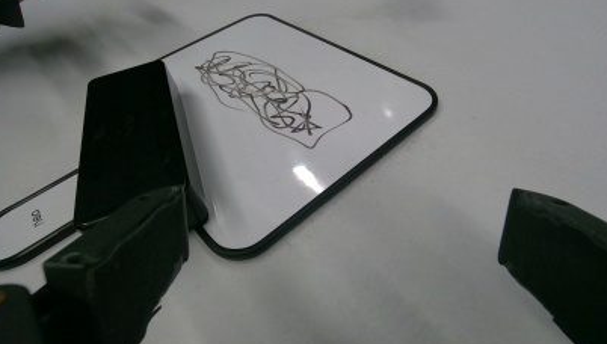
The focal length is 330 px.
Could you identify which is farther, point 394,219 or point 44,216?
point 44,216

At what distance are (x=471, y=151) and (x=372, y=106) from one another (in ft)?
0.206

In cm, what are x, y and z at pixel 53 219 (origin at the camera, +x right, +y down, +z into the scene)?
(-13.5, 2.6, 17.9)

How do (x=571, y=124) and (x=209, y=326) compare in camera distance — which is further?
(x=571, y=124)

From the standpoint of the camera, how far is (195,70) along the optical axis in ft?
0.847

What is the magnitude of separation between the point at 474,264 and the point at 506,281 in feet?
0.041

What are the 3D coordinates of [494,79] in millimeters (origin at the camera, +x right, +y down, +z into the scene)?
(124, -60, 210)

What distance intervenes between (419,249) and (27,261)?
0.620 ft

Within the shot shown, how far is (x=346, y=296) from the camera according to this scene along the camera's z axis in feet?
0.437

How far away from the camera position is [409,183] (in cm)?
16.5

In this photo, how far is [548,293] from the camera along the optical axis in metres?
0.073

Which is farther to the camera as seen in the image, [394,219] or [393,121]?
[393,121]

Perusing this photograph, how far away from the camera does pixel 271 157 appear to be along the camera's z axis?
0.185 metres

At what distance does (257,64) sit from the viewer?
0.251 meters

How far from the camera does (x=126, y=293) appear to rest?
0.063 m

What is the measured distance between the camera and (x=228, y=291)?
14.1 centimetres

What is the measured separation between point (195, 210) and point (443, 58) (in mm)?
196

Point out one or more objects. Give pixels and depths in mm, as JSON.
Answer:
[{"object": "black eraser block", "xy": [129, 139], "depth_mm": 167}]
